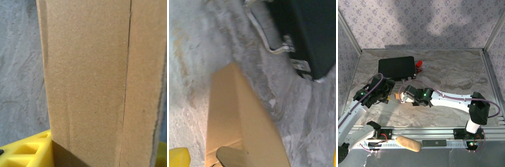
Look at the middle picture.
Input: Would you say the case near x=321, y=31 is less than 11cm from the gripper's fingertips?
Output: No.
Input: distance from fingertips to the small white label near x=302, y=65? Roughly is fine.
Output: 10in.
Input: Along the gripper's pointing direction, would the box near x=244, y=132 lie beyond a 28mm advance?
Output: Yes.
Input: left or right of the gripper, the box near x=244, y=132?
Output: Left.
